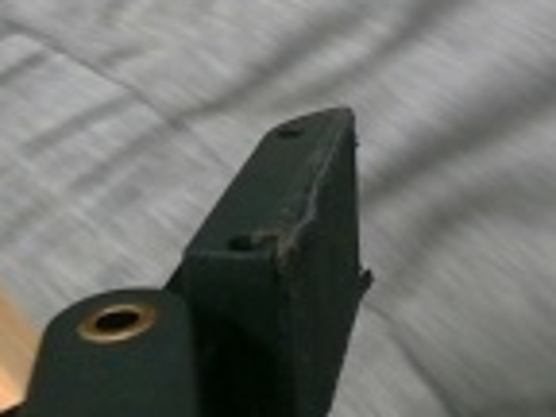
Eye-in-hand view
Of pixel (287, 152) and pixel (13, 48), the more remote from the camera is pixel (13, 48).
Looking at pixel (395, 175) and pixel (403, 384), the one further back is pixel (395, 175).
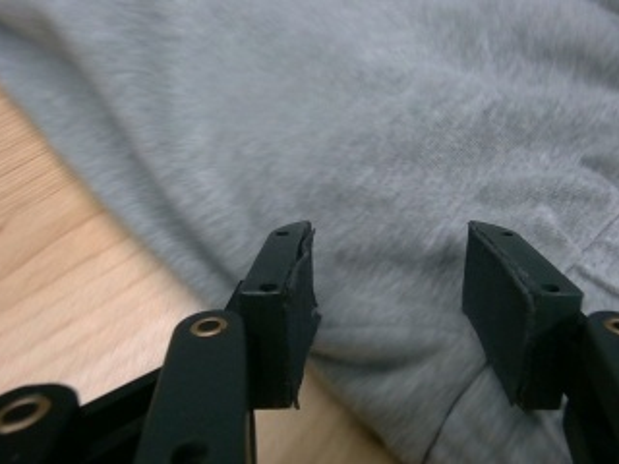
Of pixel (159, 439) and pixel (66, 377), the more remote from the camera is pixel (66, 377).
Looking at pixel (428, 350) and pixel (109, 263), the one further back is pixel (109, 263).
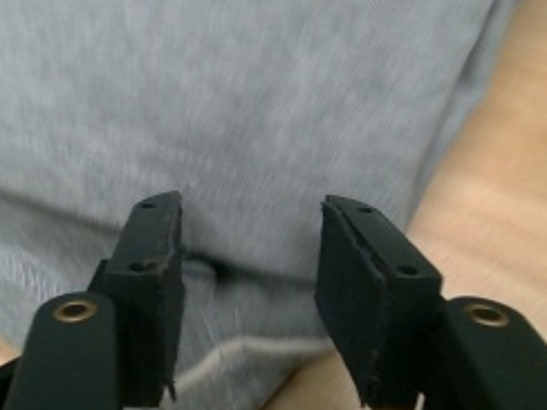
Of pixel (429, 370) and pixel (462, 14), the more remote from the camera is pixel (462, 14).
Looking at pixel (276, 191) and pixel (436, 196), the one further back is pixel (436, 196).
